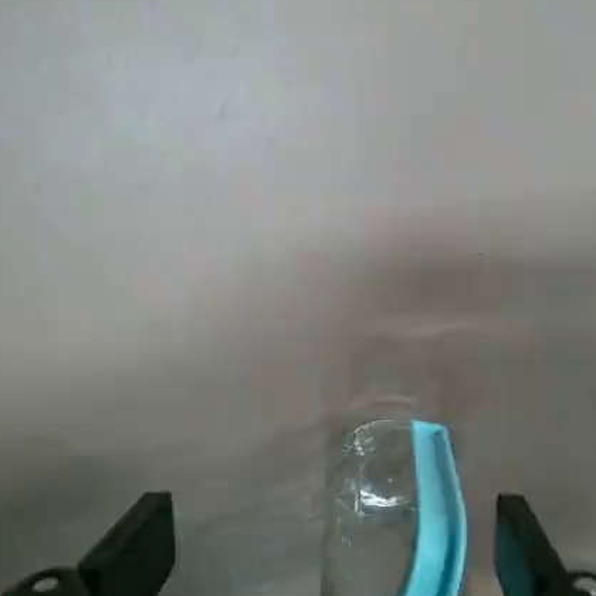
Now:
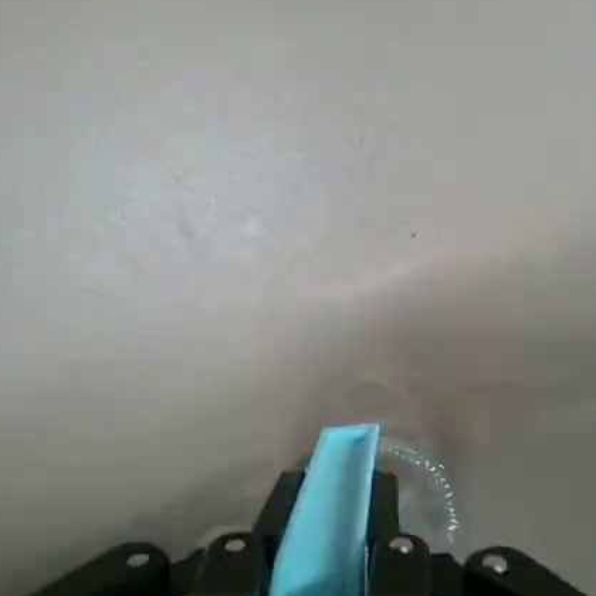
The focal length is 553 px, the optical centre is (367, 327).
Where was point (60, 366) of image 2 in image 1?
[173, 313]
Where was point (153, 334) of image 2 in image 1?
[256, 299]
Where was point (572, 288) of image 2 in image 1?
[590, 316]
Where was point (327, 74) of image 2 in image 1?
[435, 114]
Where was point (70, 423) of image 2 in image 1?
[175, 359]
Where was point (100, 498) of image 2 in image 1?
[192, 420]
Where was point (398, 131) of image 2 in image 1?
[483, 171]
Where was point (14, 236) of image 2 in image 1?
[148, 201]
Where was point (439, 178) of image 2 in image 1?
[508, 214]
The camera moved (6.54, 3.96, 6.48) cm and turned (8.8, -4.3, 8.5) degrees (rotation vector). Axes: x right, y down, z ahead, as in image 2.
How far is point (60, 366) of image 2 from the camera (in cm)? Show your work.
Same point in image 1: (173, 313)
Lens distortion: small
Without the rotation = (173, 313) rotated by (-8.8, 4.3, -8.5) degrees = (223, 423)
Disparity in x = 223 - 60 = 163 px
Pixels from centre = 223 - 367 = -144 px
Depth = (focal length × move right - pixels from centre × move ahead) / disparity = (553 × 6.54 - (-144) × 6.48) / 163 = (3616.62 - (-933.12)) / 163 = 4549.74 / 163 = 27.9 cm
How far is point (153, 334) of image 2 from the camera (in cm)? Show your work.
Same point in image 1: (256, 299)
Lens distortion: small
Without the rotation = (256, 299) rotated by (-8.8, 4.3, -8.5) degrees = (301, 397)
Disparity in x = 301 - 153 = 148 px
Pixels from centre = 301 - 367 = -66 px
Depth = (focal length × move right - pixels from centre × move ahead) / disparity = (553 × 6.54 - (-66) × 6.48) / 148 = (3616.62 - (-427.68)) / 148 = 4044.3 / 148 = 27.3 cm
